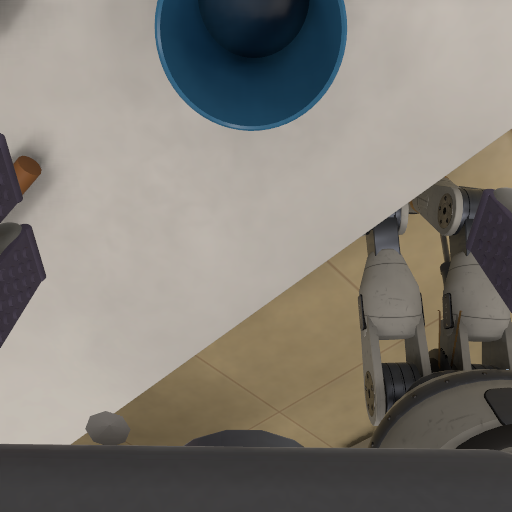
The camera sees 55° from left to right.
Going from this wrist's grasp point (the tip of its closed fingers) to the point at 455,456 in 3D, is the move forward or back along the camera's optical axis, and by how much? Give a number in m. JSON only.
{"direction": "back", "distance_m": 0.109}

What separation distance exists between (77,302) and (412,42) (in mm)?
386

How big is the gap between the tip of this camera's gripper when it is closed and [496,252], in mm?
63

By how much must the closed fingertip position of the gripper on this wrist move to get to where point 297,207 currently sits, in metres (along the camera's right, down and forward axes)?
(0.038, -0.031, 0.298)

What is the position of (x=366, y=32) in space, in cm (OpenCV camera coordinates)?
(7.9, -15.9, 34.7)

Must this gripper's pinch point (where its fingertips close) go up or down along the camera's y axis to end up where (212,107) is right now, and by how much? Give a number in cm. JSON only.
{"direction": "up", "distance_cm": 6.8}

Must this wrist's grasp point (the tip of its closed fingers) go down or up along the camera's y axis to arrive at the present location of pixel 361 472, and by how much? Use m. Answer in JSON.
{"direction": "down", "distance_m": 0.021}

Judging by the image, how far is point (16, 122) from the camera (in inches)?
15.25

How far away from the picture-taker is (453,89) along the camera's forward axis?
37.0 cm

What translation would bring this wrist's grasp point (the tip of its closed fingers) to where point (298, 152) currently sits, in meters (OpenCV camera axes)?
(0.036, -0.074, 0.268)

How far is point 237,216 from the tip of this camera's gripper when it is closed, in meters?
0.306

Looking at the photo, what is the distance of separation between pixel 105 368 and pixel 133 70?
0.338 m

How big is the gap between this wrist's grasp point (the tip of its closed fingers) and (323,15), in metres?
0.193

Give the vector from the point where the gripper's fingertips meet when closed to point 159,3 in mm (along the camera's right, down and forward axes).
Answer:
(-42, -102, 87)

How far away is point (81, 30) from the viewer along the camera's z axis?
1.140 feet

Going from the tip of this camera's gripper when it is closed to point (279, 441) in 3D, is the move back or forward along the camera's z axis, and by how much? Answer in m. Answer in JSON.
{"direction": "back", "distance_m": 0.105}

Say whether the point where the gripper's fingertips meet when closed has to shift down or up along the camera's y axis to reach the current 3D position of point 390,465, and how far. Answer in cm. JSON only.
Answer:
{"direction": "down", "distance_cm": 2.1}

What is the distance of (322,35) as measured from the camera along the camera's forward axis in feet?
0.900

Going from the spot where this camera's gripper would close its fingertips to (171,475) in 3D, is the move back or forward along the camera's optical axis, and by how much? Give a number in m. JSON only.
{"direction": "back", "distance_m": 0.110}

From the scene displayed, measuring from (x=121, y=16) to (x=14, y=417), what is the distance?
502 millimetres
